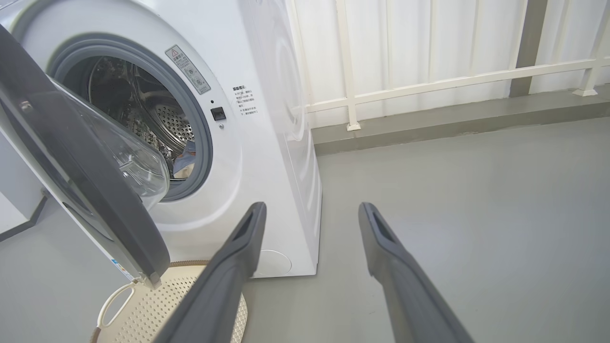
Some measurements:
the spot at pixel (354, 132) z distance from camera:
46.1 in
farther item, the spot at pixel (331, 172) vs the spot at pixel (292, 226):
the spot at pixel (331, 172)
the spot at pixel (85, 265) z-depth:
32.9 in
the spot at pixel (331, 172) ↔ the spot at pixel (188, 238) distance:
25.8 in
